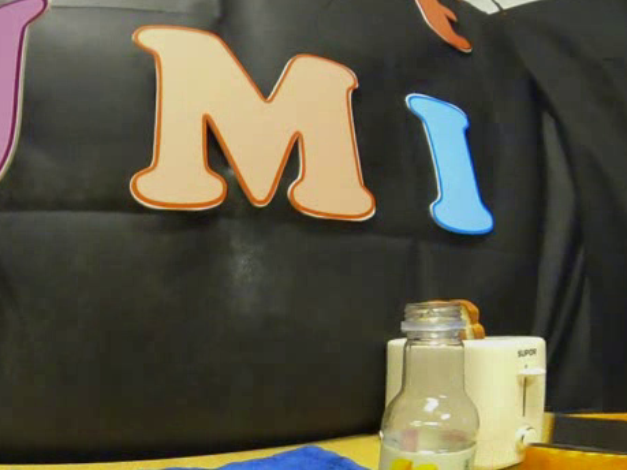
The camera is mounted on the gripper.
Prompt: I'd like the distance from the camera to the bottle located at (426, 467).
Response: 0.205 m from the camera.

Prompt: Which of the two, point (448, 354) or point (197, 198), is further from the camera?
Response: I think point (197, 198).

Prompt: Is it point (425, 108) or point (476, 391) that's closer to the camera?
Response: Should be point (476, 391).

Prompt: What's the distance to point (379, 187) from the camera position?
Response: Maybe 0.639 m.

Prompt: Range to point (171, 360)?
Response: I'd say 0.473 m.

